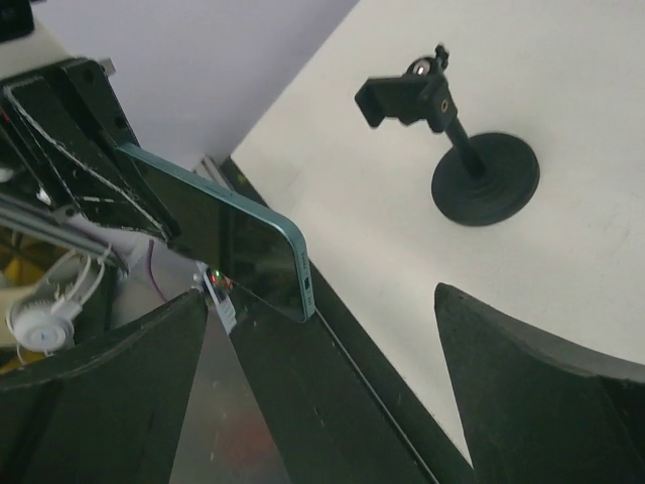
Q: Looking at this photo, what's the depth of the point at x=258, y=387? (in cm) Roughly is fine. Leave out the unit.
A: 50
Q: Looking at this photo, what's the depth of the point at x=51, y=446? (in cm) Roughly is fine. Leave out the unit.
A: 7
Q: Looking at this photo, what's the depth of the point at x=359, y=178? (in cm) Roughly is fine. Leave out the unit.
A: 54
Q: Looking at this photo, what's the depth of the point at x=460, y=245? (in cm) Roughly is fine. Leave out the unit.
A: 42
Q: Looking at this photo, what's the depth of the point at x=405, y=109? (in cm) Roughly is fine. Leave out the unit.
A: 30
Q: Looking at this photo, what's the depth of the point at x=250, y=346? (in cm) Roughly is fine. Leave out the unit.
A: 54
